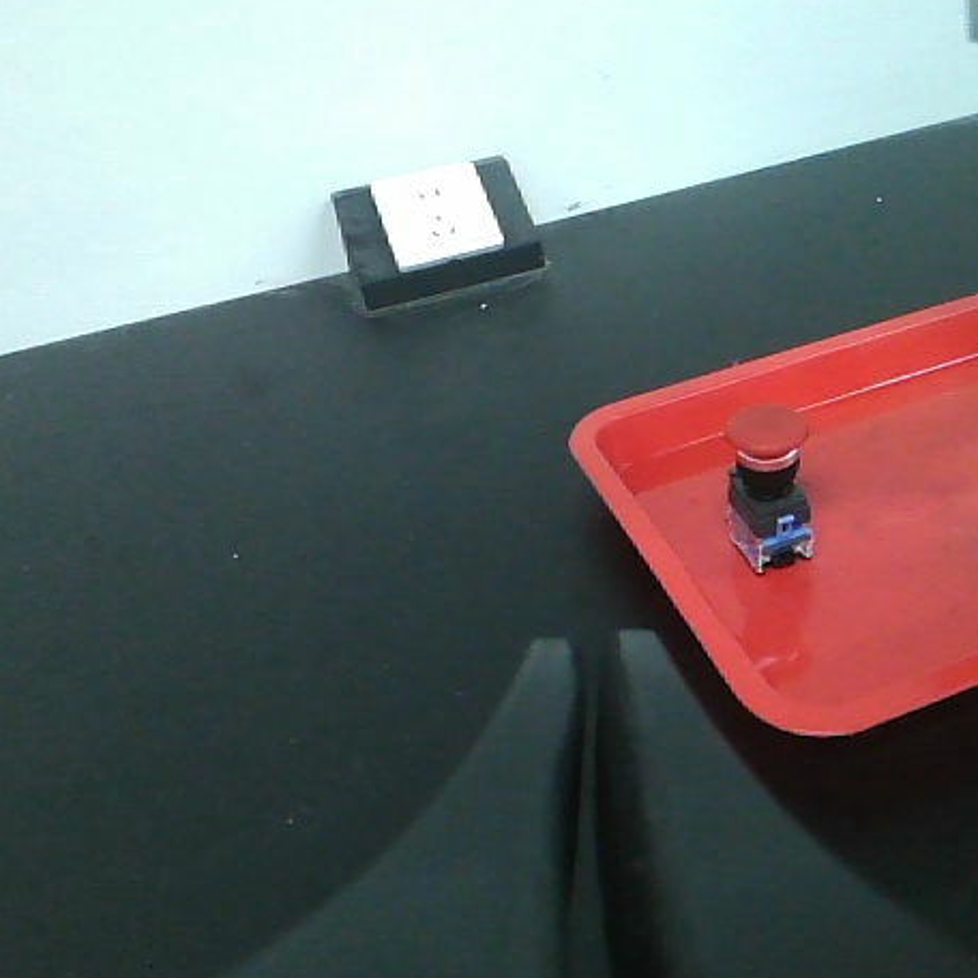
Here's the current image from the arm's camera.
the red cap located at (766, 434)_width	35 millimetres
the red cap located at (766, 434) observed depth	483 millimetres
